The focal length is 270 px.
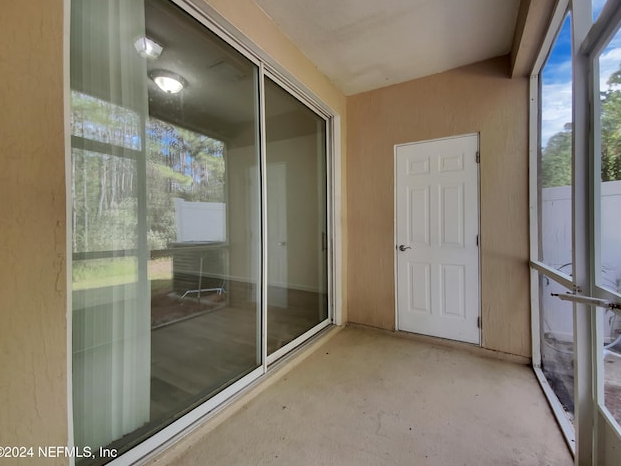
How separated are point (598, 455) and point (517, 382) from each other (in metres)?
0.89

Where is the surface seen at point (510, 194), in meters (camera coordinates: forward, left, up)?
(2.38, -1.78, 0.34)

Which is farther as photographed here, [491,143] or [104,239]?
[491,143]

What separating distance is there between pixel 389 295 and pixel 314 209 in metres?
1.26

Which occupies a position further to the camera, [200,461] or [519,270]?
[519,270]

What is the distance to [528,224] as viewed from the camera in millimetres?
2309

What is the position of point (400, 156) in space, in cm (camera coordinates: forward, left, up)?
(288, -97, 82)

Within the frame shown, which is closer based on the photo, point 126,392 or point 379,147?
point 126,392

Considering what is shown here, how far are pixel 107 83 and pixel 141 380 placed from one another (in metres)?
1.41

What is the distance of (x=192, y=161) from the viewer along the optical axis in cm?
155

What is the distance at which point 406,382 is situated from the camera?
202cm

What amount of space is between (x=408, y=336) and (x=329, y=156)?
2.15m

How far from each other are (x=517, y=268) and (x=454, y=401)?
4.33ft

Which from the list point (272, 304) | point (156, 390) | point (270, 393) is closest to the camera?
point (156, 390)

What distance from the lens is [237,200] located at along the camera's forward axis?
6.15 feet

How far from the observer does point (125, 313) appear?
127cm

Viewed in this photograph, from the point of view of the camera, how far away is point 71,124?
43.3 inches

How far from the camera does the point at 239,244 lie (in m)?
1.91

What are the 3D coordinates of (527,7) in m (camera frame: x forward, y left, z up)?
(1.65, -1.34, 1.39)

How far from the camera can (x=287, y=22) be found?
207cm

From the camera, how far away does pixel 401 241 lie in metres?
2.88

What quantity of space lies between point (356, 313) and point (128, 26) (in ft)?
9.98

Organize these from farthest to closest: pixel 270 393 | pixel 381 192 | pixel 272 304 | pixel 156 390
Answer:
pixel 381 192 → pixel 272 304 → pixel 270 393 → pixel 156 390
